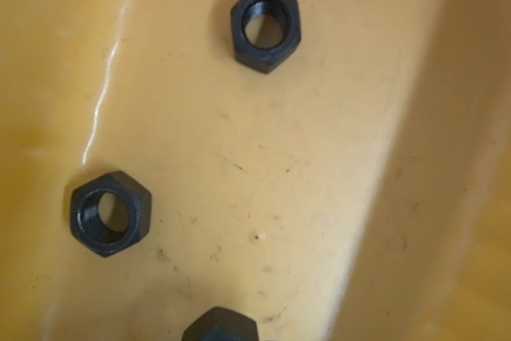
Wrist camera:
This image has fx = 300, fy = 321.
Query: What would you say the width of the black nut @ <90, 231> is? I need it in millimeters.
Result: 28 mm
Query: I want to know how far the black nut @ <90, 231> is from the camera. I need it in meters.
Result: 0.103 m
